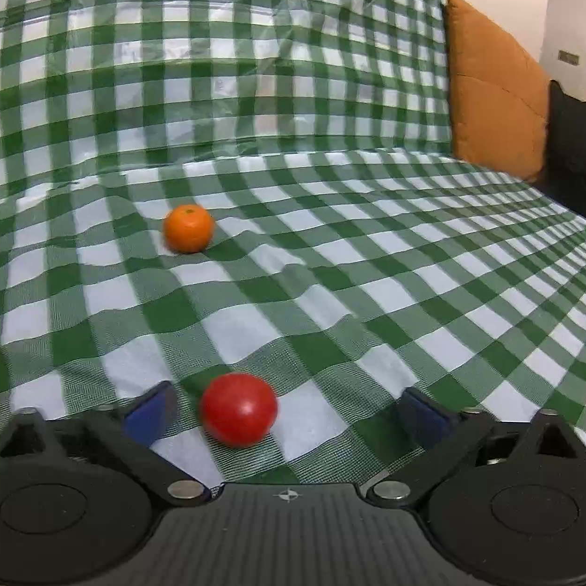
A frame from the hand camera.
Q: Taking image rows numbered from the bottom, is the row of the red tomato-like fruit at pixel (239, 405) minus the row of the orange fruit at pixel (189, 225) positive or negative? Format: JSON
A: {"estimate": "negative"}
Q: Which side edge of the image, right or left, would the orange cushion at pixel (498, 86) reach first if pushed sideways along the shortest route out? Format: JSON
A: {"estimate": "right"}
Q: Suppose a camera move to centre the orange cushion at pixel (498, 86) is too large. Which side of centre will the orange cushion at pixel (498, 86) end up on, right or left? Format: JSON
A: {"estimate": "left"}
